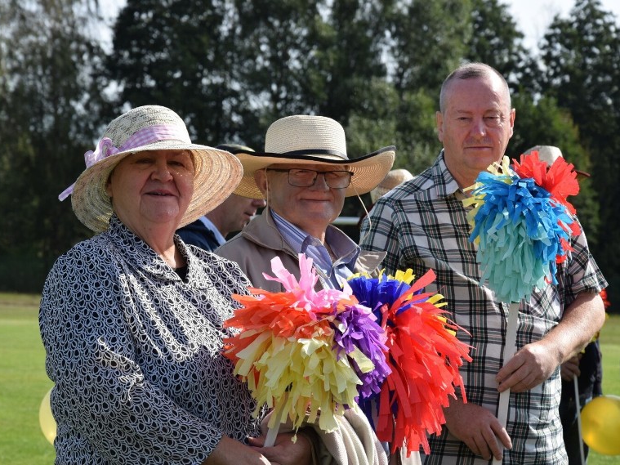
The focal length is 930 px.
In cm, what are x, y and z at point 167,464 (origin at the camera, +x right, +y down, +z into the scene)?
(-50, 81, 323)

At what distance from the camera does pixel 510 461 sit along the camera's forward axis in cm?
438

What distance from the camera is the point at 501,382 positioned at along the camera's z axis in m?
4.27

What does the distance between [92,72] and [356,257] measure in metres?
44.5

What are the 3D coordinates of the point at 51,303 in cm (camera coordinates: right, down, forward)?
(-92, 25, 330)

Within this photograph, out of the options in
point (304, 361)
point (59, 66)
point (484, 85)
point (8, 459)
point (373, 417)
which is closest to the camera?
point (304, 361)

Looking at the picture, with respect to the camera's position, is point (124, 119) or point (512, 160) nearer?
point (124, 119)

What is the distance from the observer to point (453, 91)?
15.2 ft

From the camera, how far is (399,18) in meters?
45.0

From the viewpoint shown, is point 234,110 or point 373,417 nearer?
point 373,417

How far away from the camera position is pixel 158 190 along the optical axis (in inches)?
145

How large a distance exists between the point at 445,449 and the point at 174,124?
1.97 meters

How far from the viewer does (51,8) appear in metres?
43.9

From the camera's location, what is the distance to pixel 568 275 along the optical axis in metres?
4.81

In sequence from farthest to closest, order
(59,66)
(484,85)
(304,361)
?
(59,66) → (484,85) → (304,361)

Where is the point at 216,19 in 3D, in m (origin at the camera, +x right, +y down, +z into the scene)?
(-4.65, -10.65, 46.30)

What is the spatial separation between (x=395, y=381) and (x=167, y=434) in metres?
0.88

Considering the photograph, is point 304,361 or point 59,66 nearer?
point 304,361

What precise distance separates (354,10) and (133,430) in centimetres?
4433

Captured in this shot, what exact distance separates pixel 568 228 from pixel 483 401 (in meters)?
0.90

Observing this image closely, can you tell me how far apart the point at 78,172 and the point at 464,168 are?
43.9 meters

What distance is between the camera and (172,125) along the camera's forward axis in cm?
375

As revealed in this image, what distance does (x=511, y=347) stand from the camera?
168 inches
